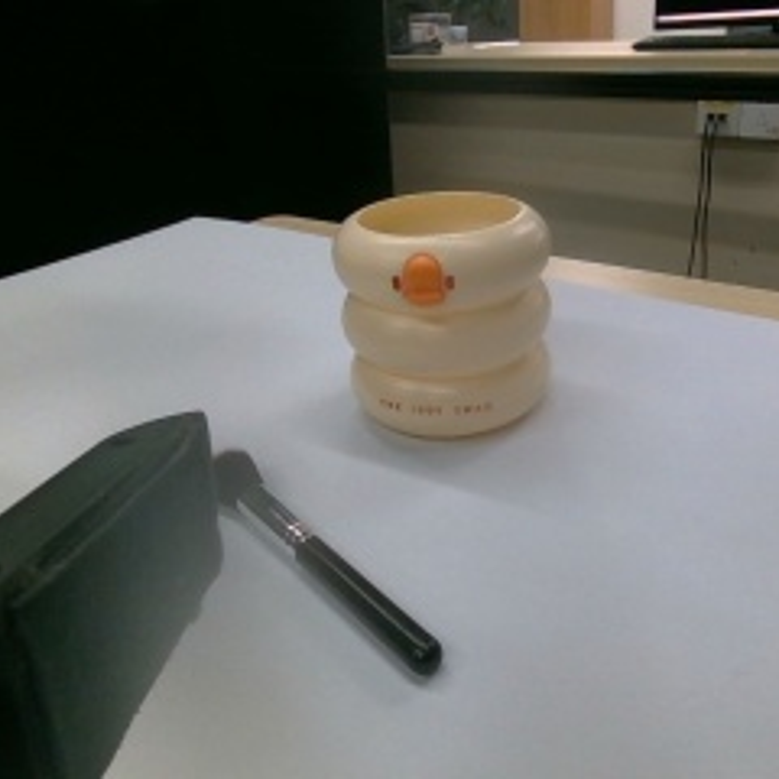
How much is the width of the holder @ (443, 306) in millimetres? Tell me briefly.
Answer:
96 mm
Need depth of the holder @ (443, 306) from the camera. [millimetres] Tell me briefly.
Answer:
Depth: 299 mm.
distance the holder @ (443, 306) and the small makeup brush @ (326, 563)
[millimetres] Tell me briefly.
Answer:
Close to 114 mm.
